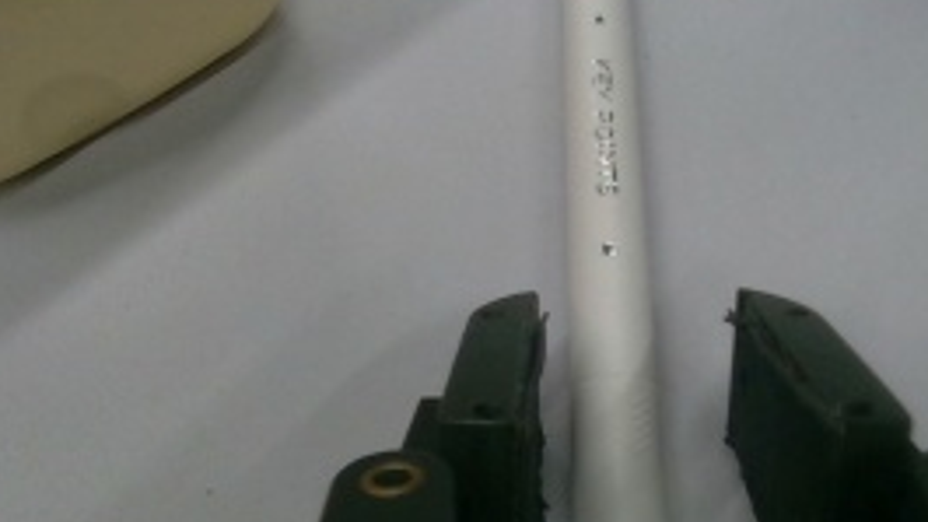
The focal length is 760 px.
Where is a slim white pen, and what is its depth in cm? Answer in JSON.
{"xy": [614, 443], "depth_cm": 10.6}
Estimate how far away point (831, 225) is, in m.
0.13
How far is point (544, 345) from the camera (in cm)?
11.6
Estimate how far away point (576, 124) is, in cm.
13.3
